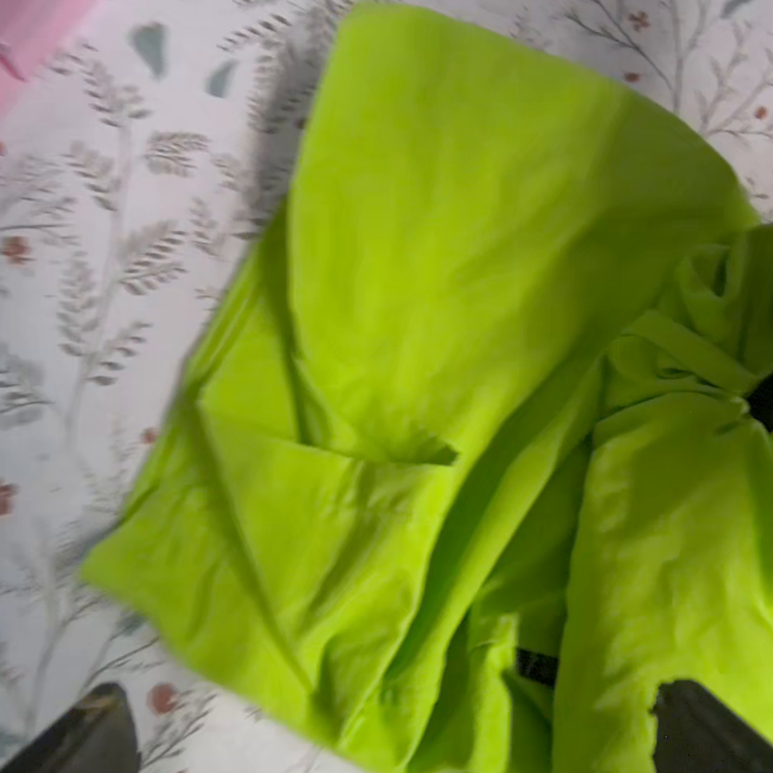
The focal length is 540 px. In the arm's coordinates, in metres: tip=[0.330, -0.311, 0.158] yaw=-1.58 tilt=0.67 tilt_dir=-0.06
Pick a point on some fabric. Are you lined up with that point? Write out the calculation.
Fabric: at (462, 466)
Going straight down, the gripper lands at: (379, 605)
Error right in the image ~ 0.036 m
Error up in the image ~ 0.051 m
Image right, in the arm's axes = (cos(yaw), sin(yaw)) = (cos(-1.58), sin(-1.58)) = (-0.009, -1.000)
Image up, in the arm's axes = (-sin(yaw), cos(yaw)) = (1.000, -0.009)
Move = error right * image right + error up * image up = 0.036 * (-0.009, -1.000) + 0.051 * (1.000, -0.009) = (0.051, -0.036) m
New position = tip + move = (0.330, -0.311) + (0.051, -0.036) = (0.381, -0.347) m
Distance to move = sqrt(0.051**2 + (-0.036)**2) = 0.062 m
Lined up (within 0.02 m)? 0.062 >= 0.02, so no
